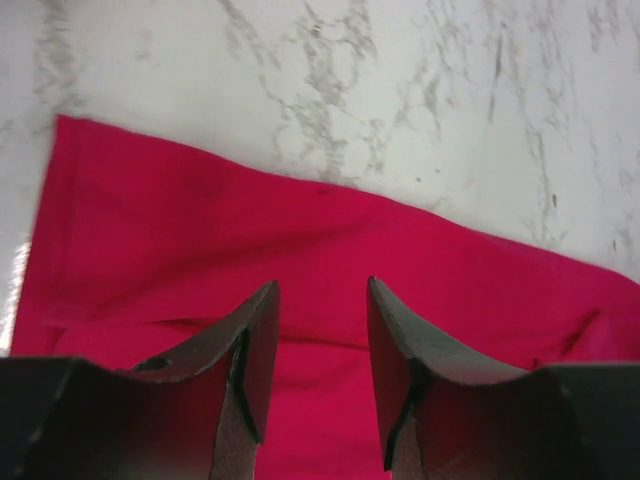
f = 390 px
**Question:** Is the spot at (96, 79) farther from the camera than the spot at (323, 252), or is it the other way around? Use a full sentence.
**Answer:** Depth comparison of the spot at (96, 79) and the spot at (323, 252): the farther is the spot at (323, 252).

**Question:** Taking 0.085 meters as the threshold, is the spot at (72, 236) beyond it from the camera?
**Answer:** Yes.

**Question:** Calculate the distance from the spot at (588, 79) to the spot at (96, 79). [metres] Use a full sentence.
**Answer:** Between the spot at (588, 79) and the spot at (96, 79), the distance is 0.482 meters.

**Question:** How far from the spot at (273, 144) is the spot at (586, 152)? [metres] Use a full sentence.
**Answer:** The vector from the spot at (586, 152) to the spot at (273, 144) has a length of 0.369 meters.

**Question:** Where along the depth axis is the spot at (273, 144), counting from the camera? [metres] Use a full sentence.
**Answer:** The z-distance from the camera to the spot at (273, 144) is 0.261 meters.

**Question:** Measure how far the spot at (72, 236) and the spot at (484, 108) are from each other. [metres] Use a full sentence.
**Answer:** From the spot at (72, 236) to the spot at (484, 108) it is 0.338 meters.

